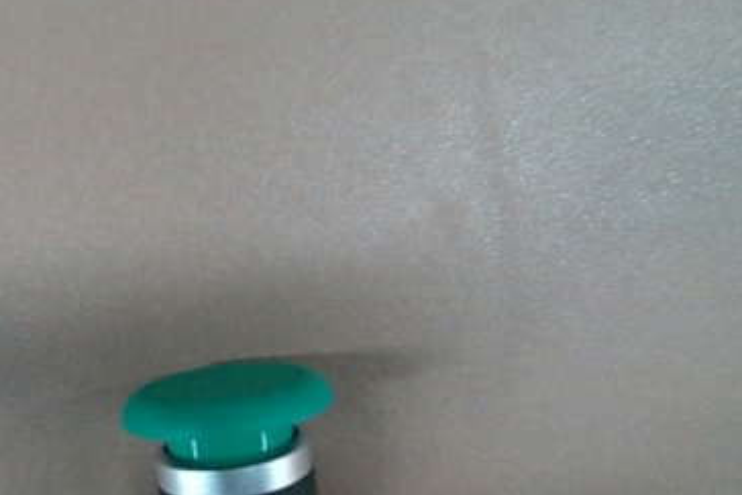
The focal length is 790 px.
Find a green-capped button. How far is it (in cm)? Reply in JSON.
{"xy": [229, 414], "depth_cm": 13.3}
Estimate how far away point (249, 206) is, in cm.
15.7
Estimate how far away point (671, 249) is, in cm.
15.2
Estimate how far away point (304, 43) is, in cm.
15.2
